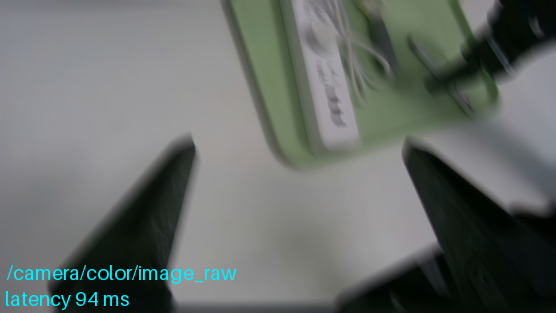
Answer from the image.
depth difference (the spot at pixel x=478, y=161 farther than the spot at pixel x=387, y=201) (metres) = 0.06
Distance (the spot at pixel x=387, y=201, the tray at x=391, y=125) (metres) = 0.10
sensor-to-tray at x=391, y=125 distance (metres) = 0.36
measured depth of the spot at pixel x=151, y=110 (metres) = 0.28
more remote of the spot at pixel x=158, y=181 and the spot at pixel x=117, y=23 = spot at pixel x=117, y=23
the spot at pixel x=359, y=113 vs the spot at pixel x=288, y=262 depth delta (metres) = 0.07
